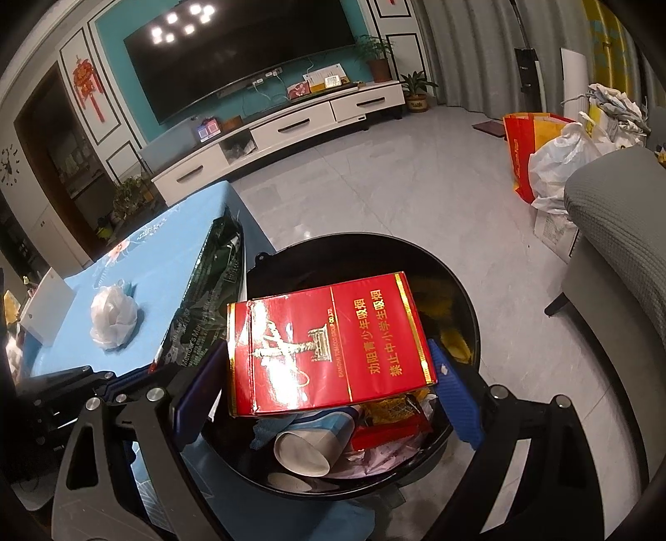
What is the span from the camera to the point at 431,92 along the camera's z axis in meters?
1.822

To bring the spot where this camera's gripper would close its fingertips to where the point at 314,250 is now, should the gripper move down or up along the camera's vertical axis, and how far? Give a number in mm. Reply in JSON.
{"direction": "up", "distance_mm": 56}

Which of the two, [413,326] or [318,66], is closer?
[413,326]

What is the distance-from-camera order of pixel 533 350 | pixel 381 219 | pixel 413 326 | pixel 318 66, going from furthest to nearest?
pixel 318 66
pixel 381 219
pixel 533 350
pixel 413 326

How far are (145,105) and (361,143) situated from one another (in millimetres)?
1766

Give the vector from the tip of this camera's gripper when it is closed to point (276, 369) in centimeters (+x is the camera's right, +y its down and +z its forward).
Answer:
(-2.3, 0.5, -2.9)

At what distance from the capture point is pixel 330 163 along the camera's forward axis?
1.454 metres

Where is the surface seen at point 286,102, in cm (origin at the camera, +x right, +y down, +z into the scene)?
(-32.3, -125.9, 161.1)

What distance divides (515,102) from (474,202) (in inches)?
48.94

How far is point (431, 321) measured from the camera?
8.23 inches

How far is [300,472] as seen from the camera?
160mm

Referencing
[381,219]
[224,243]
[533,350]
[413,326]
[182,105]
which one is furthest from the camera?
[182,105]

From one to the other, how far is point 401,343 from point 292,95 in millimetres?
2126

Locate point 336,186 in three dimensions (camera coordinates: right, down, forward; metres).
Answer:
(0.032, -0.417, 1.229)

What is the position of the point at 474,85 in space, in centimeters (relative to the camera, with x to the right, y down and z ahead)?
(119.7, -152.9, 145.1)

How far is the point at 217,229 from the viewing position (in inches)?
6.27

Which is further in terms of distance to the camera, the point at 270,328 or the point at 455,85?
the point at 455,85

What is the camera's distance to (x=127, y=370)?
211 mm

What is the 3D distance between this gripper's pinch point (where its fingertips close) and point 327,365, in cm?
3.0

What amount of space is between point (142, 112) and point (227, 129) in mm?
834

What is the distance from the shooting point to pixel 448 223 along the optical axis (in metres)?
0.828

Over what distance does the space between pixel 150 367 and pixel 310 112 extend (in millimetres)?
1862

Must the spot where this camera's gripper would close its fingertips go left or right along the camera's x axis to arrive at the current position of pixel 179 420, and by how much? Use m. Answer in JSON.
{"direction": "left", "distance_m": 0.048}

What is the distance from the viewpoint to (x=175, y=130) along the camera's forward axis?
140.4cm

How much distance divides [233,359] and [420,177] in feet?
3.879

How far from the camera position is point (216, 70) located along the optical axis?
4.375 feet

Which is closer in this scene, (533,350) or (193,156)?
(533,350)
